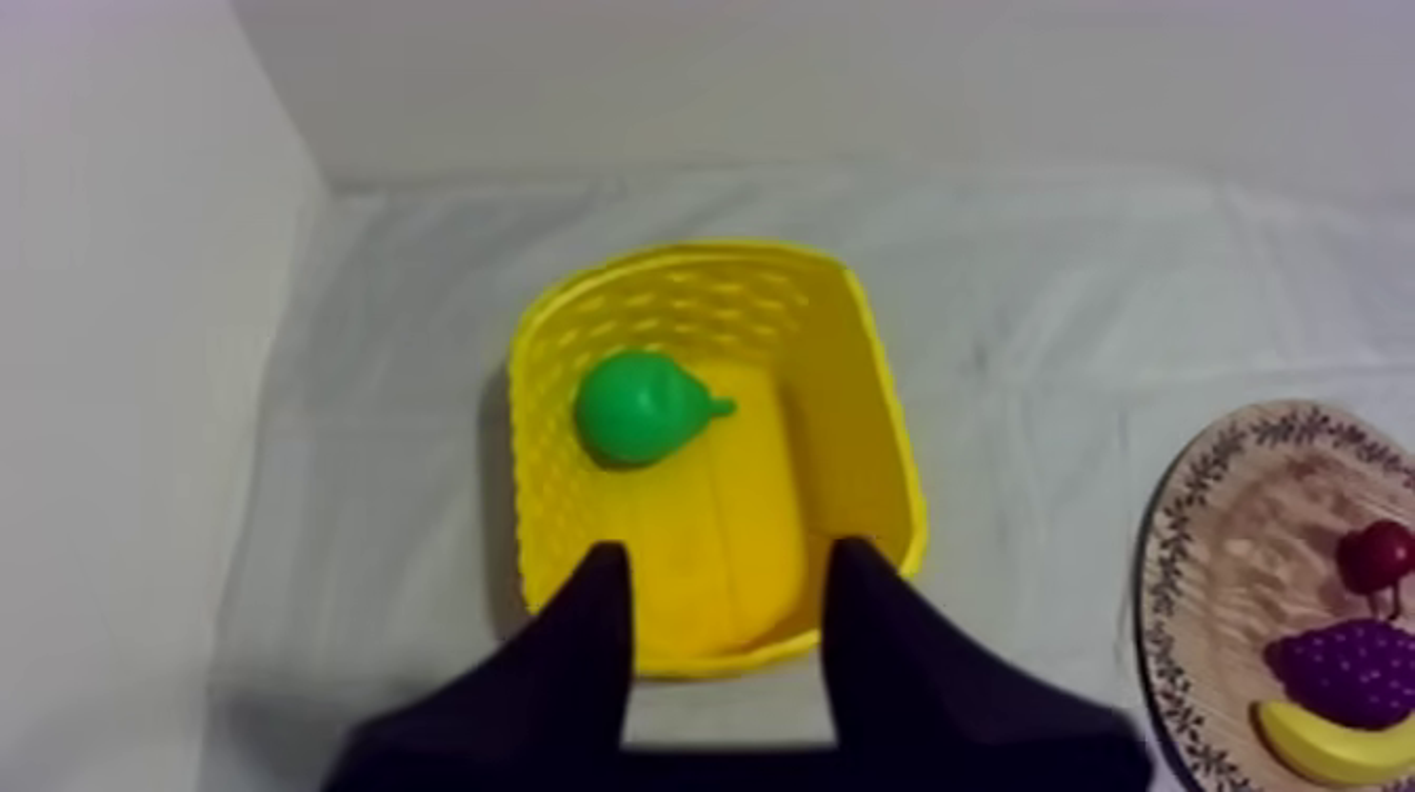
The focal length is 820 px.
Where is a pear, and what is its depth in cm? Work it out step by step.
Position in the image: (641, 407)
Edge pixels: (584, 444), (687, 371)
Size in the image = √((687 − 584)² + (444 − 371)²) = 126 px
Actual size ≈ 7.7 cm
Distance = focal length × actual size / size in the image = 820 × 7.7 / 126 = 50.1 cm
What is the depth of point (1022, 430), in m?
0.512
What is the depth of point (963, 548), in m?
0.476
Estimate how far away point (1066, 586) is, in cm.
45.8
